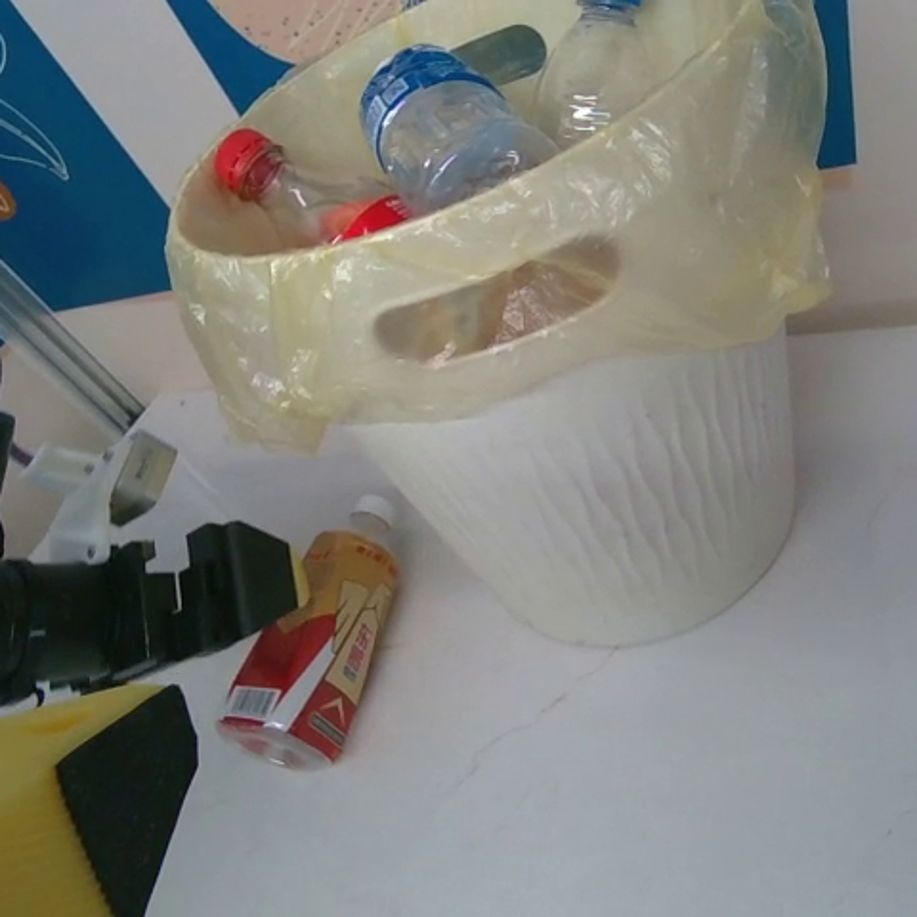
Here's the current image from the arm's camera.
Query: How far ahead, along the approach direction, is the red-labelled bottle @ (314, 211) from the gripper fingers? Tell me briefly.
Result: Approx. 29.1 cm.
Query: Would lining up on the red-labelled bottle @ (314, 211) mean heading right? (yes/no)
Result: No
